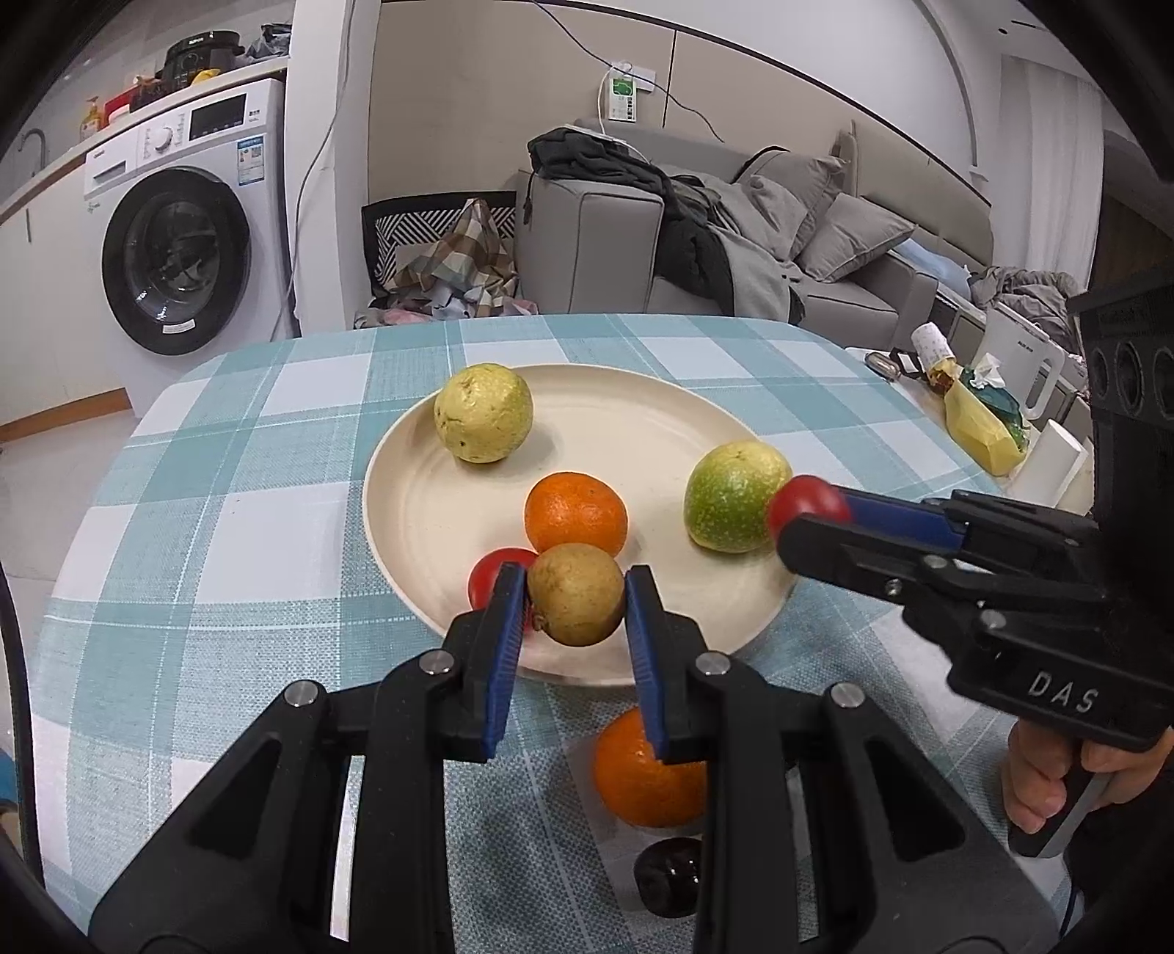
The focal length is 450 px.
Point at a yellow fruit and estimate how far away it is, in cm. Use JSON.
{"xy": [483, 414], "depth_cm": 20.5}
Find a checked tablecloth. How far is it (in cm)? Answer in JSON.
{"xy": [219, 529], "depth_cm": 17.6}
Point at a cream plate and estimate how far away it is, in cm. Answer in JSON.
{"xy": [660, 410], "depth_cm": 26.9}
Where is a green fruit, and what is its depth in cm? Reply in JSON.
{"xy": [734, 495], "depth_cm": 17.7}
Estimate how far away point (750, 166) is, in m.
1.246
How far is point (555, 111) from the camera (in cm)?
115.8
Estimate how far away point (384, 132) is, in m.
1.046
